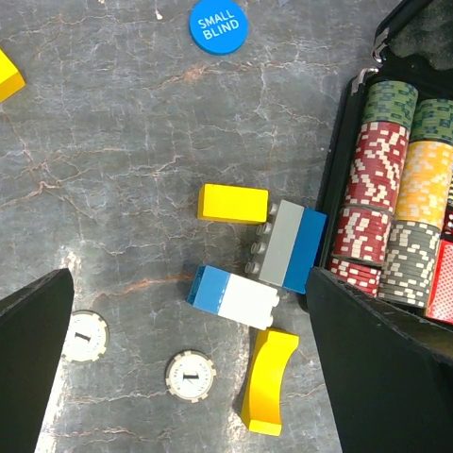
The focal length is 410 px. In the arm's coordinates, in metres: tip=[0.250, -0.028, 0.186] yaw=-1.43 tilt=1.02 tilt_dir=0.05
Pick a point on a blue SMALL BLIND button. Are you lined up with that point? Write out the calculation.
Blue SMALL BLIND button: pixel (219, 25)
Spot straight below the gripper: (158, 279)
Error right in the picture ≈ 0.047 m
Error up in the picture ≈ 0.212 m
Picture right, in the arm's axes = (cos(yaw), sin(yaw)) = (cos(-1.43), sin(-1.43)) = (0.140, -0.990)
Picture up, in the arm's axes = (-sin(yaw), cos(yaw)) = (0.990, 0.140)
Move = error right * picture right + error up * picture up = 0.047 * (0.140, -0.990) + 0.212 * (0.990, 0.140) = (0.216, -0.017) m
New position = tip + move = (0.250, -0.028) + (0.216, -0.017) = (0.466, -0.045) m
Distance to move = sqrt(0.216^2 + (-0.017)^2) = 0.217 m
Lined up (within 0.02 m)? 0.217 >= 0.02, so no
